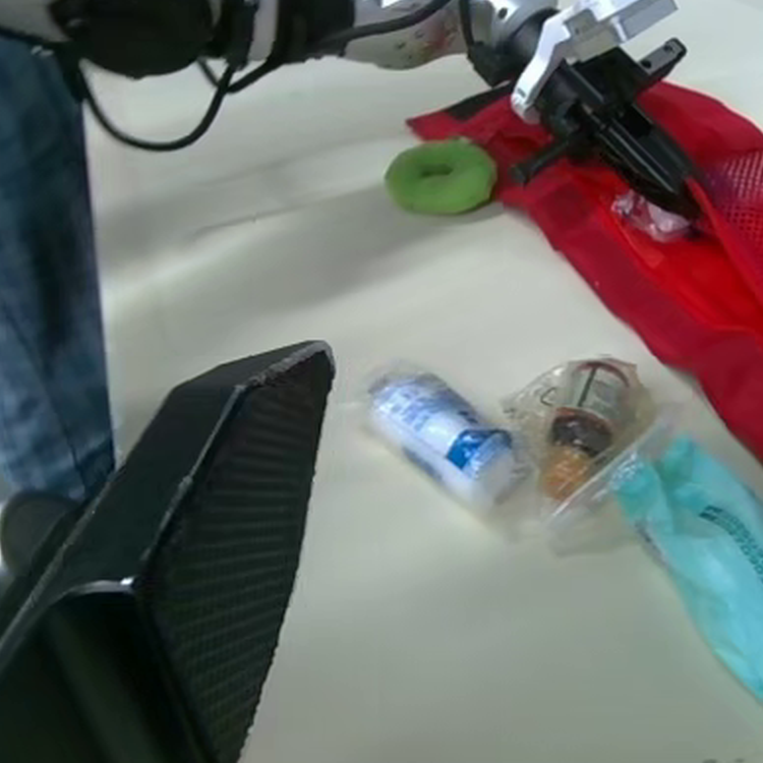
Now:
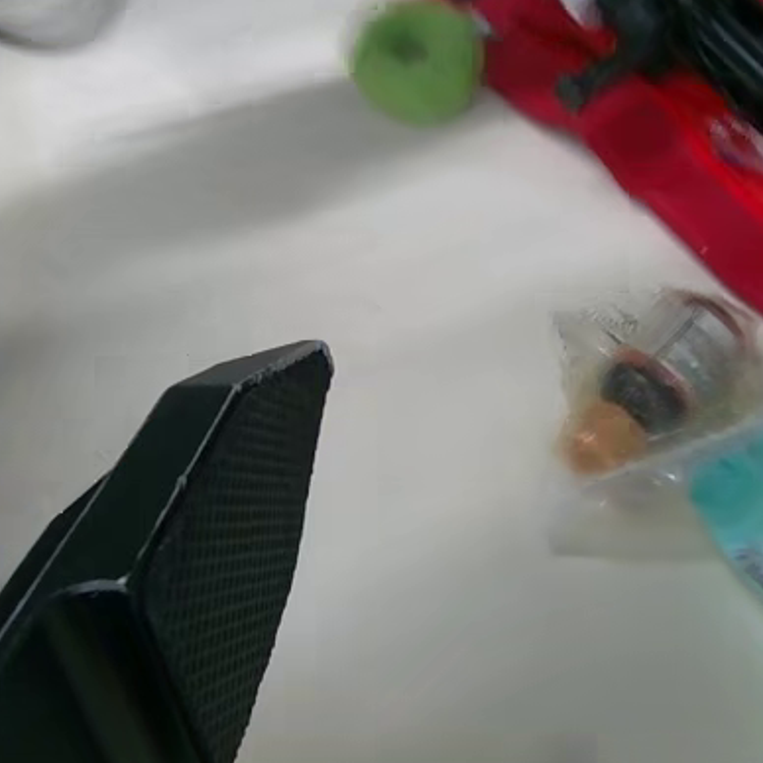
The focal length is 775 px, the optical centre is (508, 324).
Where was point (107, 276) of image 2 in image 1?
[217, 326]
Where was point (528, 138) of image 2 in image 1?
[516, 229]
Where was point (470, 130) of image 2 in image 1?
[475, 224]
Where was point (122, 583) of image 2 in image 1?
on the gripper
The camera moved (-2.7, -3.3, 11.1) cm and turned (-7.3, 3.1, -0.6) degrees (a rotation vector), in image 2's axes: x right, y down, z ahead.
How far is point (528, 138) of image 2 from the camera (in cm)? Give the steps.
Match in image 1: (516, 229)
Lens distortion: small
With the camera's turn undone = (516, 229) rotated by (7.3, -3.1, 0.6) degrees = (475, 126)
Disparity in x = 475 - 528 = -53 px
Pixels from centre = 475 - 508 = -33 px
Depth = (focal length * move right - pixels from centre * move ahead) / disparity = (775 * (-2.7) - (-33) * 11.1) / (-53) = (-2092.5 - (-366.3)) / (-53) = -1726.2 / (-53) = 32.6 cm
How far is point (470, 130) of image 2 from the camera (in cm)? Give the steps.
Match in image 1: (475, 224)
Lens distortion: small
With the camera's turn undone = (475, 224) rotated by (7.3, -3.1, 0.6) degrees = (433, 120)
Disparity in x = 433 - 470 = -37 px
Pixels from centre = 433 - 508 = -75 px
Depth = (focal length * move right - pixels from centre * move ahead) / disparity = (775 * (-2.7) - (-75) * 11.1) / (-37) = (-2092.5 - (-832.5)) / (-37) = -1260 / (-37) = 34.1 cm
